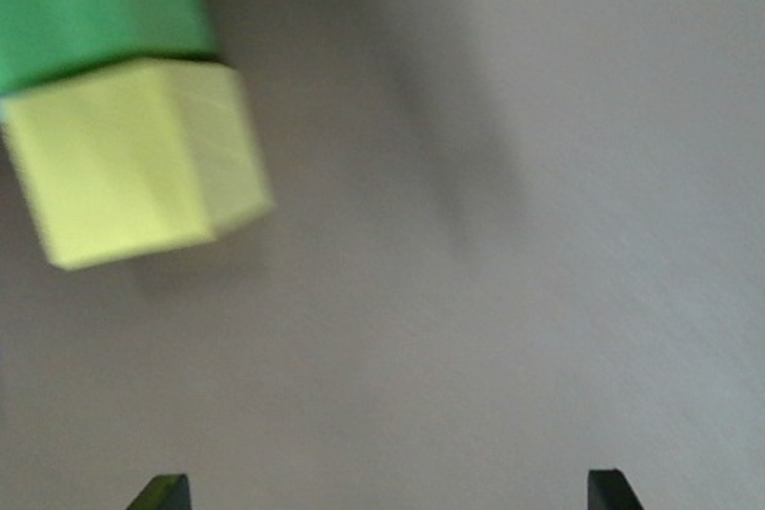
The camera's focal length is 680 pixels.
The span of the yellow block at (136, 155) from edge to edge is 6.2 centimetres.
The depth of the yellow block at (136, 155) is 22.0 centimetres.
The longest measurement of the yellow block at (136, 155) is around 8.8 centimetres.
